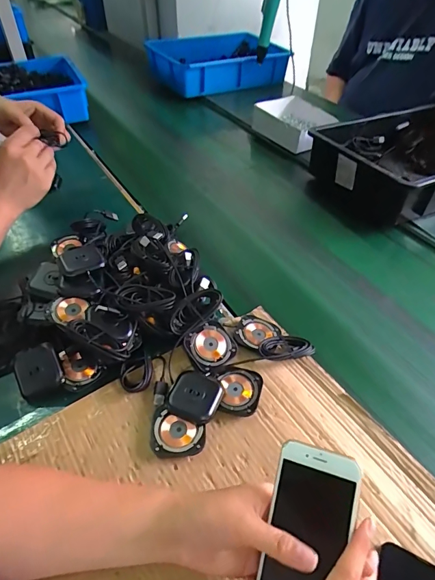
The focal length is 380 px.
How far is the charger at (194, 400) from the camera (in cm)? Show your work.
Endpoints: (170, 388), (217, 409)
True size ≈ 5.9 cm
Size in pixels = √((217 - 170)² + (409 - 388)²) = 51 px
Distance = focal length × true size / size in pixels = 380 × 5.9 / 51 = 44.0 cm
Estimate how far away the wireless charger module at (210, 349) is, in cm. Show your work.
Endpoints: (191, 363), (233, 340)
True size ≈ 6.2 cm
Size in pixels = √((233 - 191)² + (363 - 340)²) = 48 px
Distance = focal length × true size / size in pixels = 380 × 6.2 / 48 = 49.1 cm
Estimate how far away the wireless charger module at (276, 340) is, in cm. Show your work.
Endpoints: (240, 345), (307, 340)
True size ≈ 9.0 cm
Size in pixels = √((307 - 240)² + (345 - 340)²) = 67 px
Distance = focal length × true size / size in pixels = 380 × 9.0 / 67 = 51.0 cm
